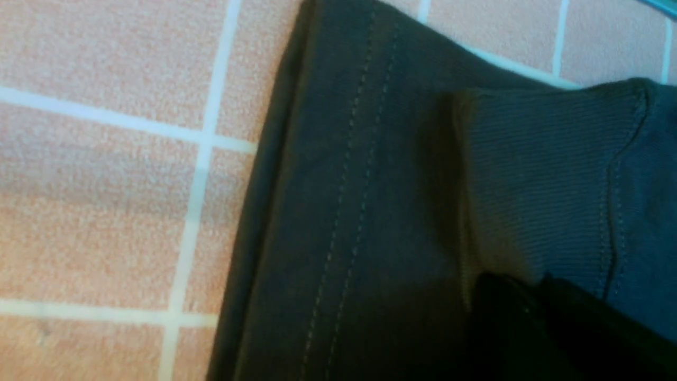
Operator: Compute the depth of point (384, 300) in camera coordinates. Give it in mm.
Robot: 108 mm.
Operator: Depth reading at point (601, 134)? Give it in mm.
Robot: 126 mm.
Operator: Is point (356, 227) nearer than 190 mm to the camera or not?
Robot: Yes.
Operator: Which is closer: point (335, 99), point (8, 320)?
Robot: Point (8, 320).
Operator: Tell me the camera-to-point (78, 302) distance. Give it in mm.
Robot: 88 mm.
